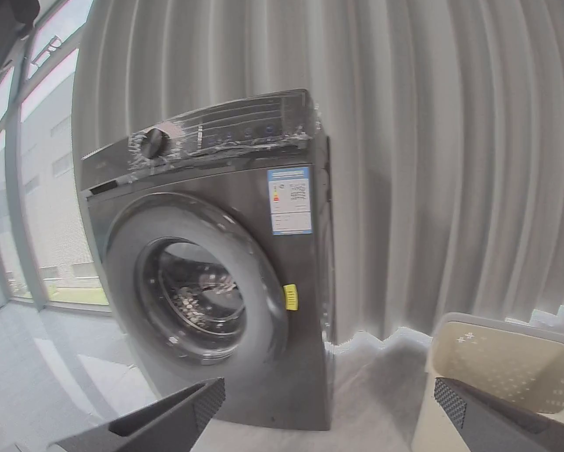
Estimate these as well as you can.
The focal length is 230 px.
Of the two, the point at 169,152 and the point at 419,400, which one is farther back?
the point at 419,400

What depth does the camera see the point at 422,320 at? In mm, please.
approximately 807 mm

The point at 399,108 closer than 300 mm to the lens? (Y/N)
N

